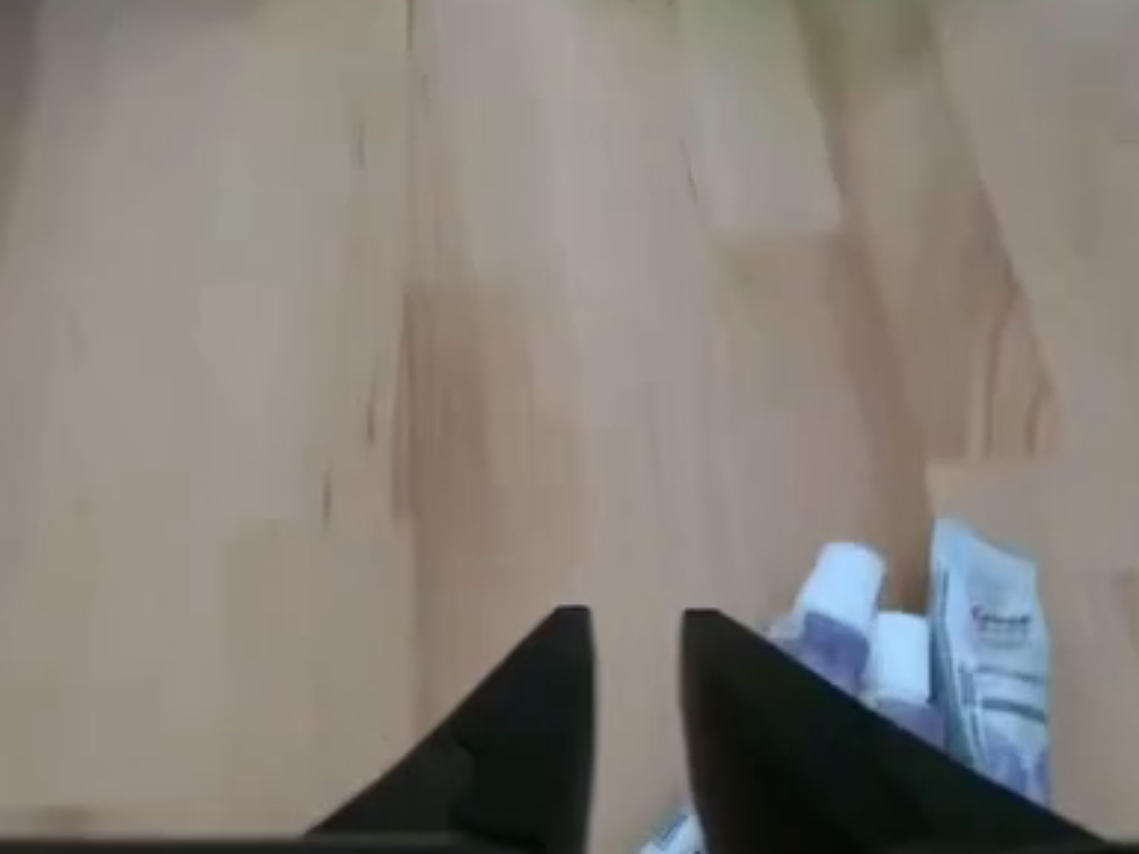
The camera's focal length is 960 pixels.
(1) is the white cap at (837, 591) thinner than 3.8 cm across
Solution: Yes.
